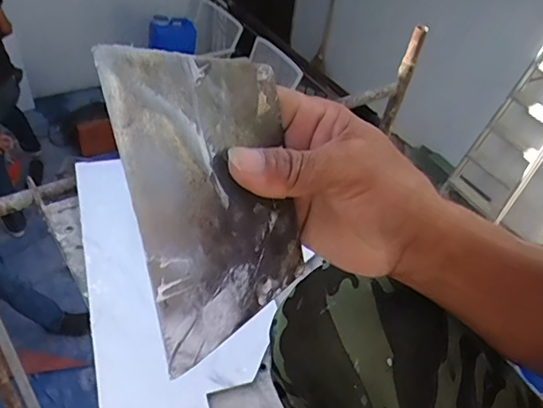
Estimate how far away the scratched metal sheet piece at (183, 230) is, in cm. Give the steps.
Edge pixels: (103, 44), (182, 375)
Real size ~ 16.3 cm
Size in the image = sqrt((182 - 103)**2 + (375 - 44)**2) = 340 px
Focal length ~ 490 px
Depth = focal length * real size / size in the image = 490 * 16.3 / 340 = 23.5 cm
